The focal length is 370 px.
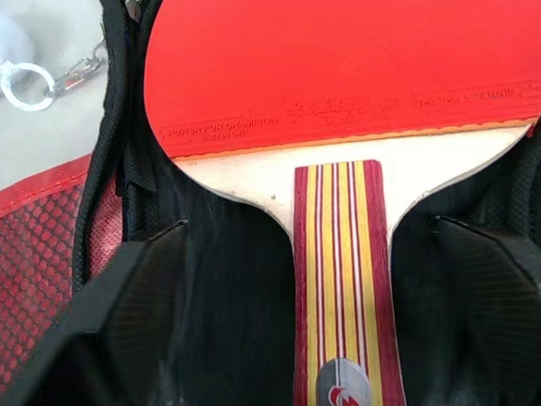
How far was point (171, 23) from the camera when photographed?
0.14 m

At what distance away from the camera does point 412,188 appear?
0.10 meters

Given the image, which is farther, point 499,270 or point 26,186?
point 26,186

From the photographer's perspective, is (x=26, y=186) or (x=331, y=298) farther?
(x=26, y=186)

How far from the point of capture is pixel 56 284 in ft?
0.42

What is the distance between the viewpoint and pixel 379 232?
3.60 inches

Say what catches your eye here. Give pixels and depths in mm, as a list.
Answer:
- table tennis paddle (351, 57): 115 mm

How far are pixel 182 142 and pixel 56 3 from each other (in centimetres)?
14.5

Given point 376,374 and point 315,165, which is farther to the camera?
point 315,165

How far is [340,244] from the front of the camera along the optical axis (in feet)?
0.30

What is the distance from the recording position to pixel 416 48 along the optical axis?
11.0 cm

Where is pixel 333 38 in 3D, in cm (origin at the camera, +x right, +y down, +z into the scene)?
(2.1, -5.4, 11.8)

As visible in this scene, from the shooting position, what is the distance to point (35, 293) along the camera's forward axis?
0.13 m

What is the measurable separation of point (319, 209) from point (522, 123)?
60 millimetres

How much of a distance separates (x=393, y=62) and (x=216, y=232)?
0.249 ft

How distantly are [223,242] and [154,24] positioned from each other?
3.80 inches

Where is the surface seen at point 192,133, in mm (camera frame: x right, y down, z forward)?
(-25, -22, 116)

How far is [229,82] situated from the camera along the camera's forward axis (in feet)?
0.40
